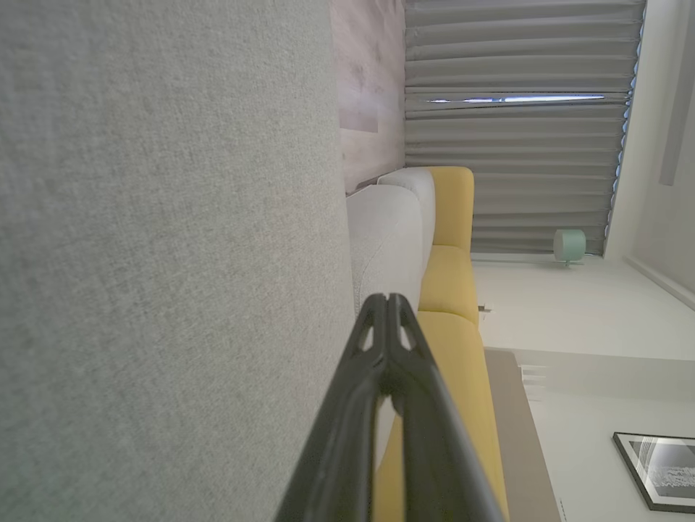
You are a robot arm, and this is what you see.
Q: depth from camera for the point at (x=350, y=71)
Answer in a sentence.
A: Seen from the camera, the point at (x=350, y=71) lies at a depth of 164.5 centimeters.
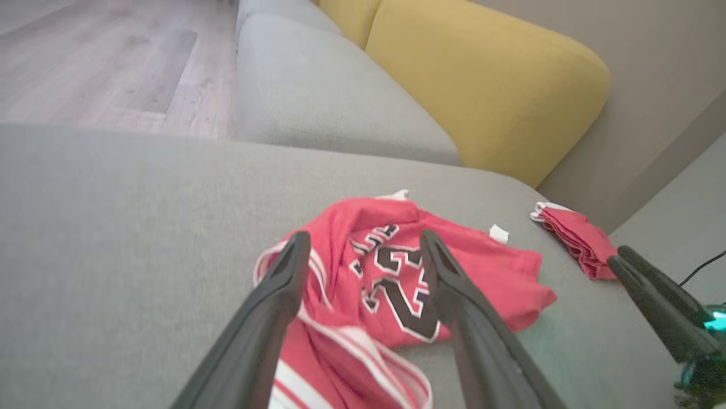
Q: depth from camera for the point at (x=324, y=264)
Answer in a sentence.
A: Seen from the camera, the point at (x=324, y=264) lies at a depth of 20.6 centimeters.
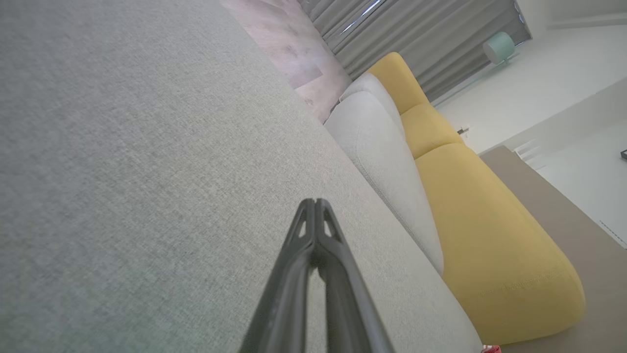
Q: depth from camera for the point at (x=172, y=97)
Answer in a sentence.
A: Seen from the camera, the point at (x=172, y=97) lies at a depth of 17.6 centimeters.
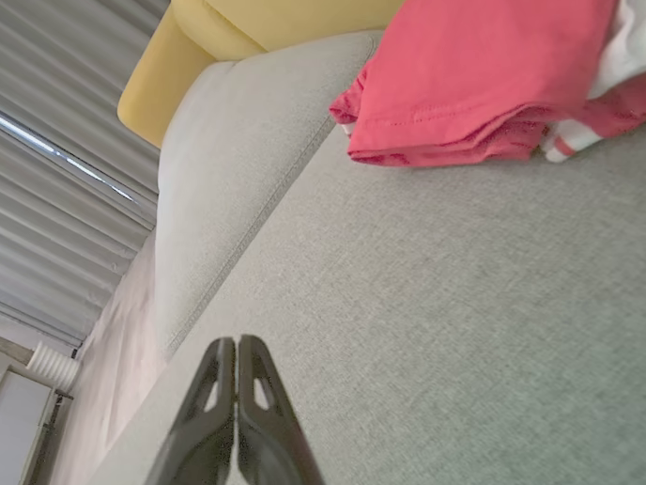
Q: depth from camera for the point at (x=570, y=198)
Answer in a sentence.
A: Seen from the camera, the point at (x=570, y=198) lies at a depth of 18.7 centimeters.
